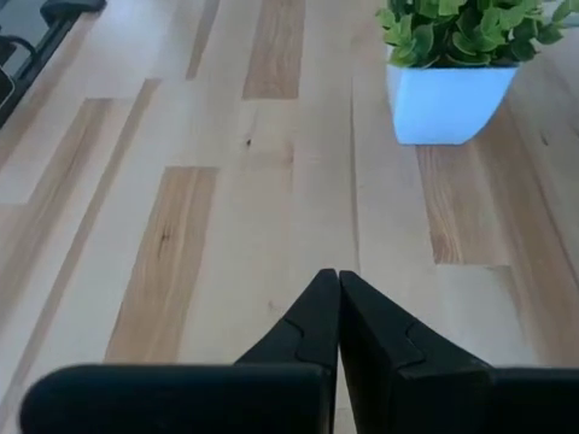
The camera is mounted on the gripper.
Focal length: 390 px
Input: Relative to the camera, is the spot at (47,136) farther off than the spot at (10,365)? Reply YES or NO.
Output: YES
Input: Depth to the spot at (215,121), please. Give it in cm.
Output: 29.6 cm
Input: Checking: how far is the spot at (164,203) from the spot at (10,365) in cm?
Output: 11.7 cm
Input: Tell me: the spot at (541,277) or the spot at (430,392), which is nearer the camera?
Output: the spot at (430,392)
